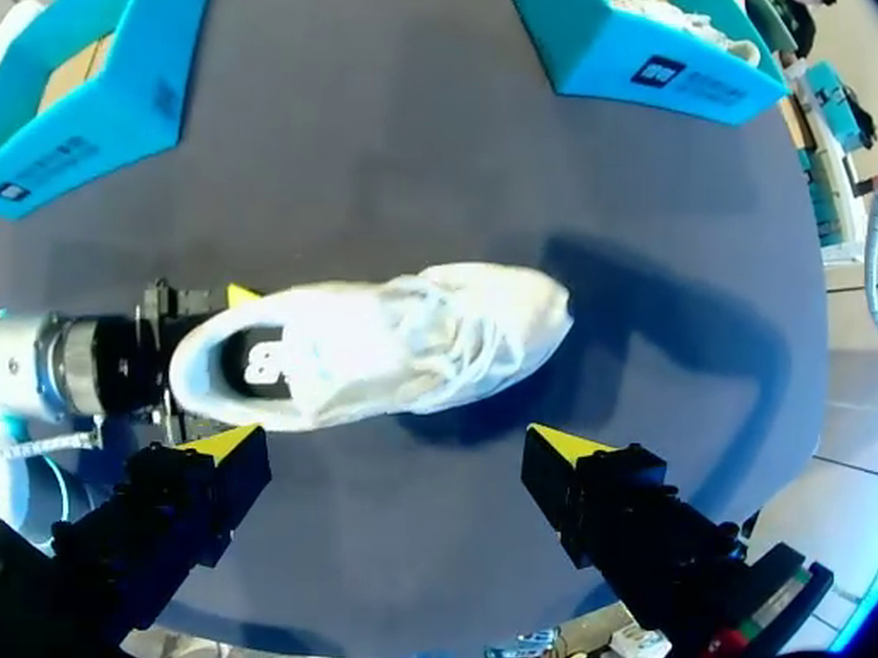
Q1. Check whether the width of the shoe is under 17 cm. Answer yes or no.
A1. yes

